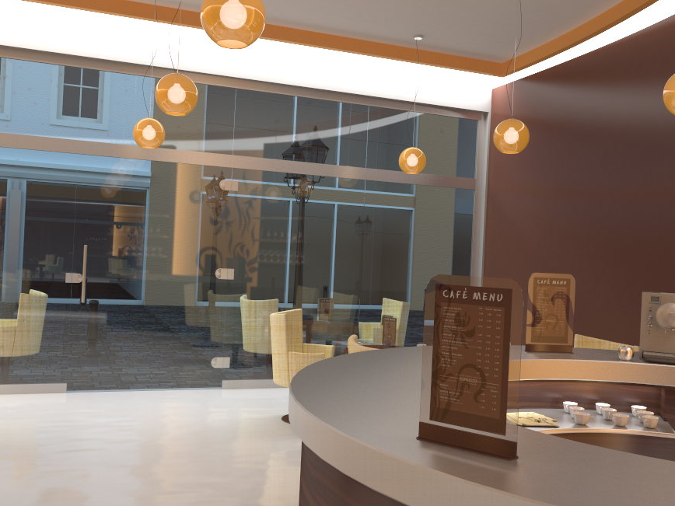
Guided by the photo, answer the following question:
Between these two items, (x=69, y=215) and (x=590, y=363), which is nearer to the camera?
(x=590, y=363)

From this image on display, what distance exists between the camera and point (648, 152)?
629 cm

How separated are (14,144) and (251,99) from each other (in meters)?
2.55

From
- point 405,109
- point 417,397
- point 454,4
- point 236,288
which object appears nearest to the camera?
point 417,397

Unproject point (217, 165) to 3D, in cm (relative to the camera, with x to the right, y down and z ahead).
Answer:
(-134, -97, 769)

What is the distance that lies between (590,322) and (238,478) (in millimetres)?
4034

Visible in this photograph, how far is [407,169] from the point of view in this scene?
7.45 metres

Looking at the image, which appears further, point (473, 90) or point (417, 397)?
point (473, 90)

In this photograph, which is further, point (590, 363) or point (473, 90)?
point (473, 90)

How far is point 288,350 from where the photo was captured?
622cm

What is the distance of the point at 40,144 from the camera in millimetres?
7031

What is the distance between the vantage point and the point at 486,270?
8.82 m

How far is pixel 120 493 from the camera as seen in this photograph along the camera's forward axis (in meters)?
4.30

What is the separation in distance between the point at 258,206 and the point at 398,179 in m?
1.81

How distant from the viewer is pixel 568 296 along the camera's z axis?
365 cm

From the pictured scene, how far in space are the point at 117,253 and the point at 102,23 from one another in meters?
2.40

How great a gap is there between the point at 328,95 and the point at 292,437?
4.16 meters

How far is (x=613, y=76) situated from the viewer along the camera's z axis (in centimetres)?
682

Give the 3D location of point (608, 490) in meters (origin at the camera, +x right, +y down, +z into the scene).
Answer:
(0.55, 0.48, 1.40)

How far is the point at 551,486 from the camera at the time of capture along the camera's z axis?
4.62 feet

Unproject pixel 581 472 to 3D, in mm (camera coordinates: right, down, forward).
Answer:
(533, 480, 1515)

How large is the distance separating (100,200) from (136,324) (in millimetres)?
1380

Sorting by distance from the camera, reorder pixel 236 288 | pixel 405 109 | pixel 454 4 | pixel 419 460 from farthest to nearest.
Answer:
pixel 405 109
pixel 236 288
pixel 454 4
pixel 419 460
